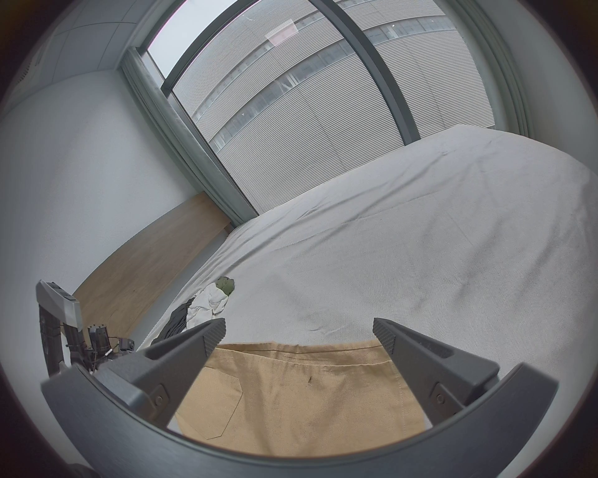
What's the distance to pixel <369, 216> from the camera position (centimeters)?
I'd say 42.1 cm.
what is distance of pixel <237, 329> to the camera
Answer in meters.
It's about 0.354 m away.
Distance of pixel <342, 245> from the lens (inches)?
I'd say 15.3 in.
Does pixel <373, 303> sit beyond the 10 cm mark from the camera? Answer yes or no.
Yes
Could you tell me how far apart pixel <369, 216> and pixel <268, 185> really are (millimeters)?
Roughly 1031 mm in a straight line.
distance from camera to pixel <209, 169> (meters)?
Somewhere near 1.146 m.
